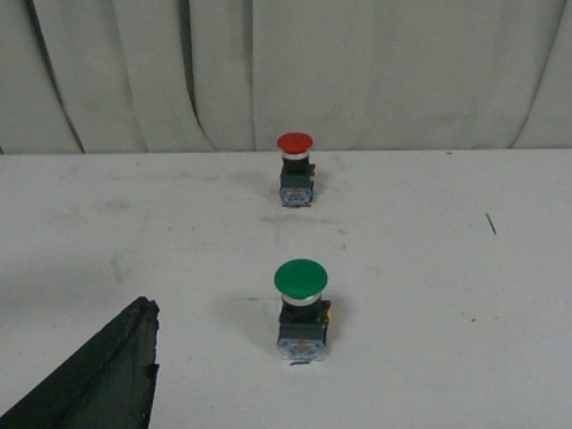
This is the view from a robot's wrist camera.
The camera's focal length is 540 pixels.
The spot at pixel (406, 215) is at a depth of fifty-eight centimetres.
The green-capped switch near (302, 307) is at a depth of thirty-nine centimetres.
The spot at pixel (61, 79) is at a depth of sixty-four centimetres.
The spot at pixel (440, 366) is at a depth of forty-one centimetres.
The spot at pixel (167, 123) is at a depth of sixty-seven centimetres.
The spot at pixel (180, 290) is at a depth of fifty centimetres.
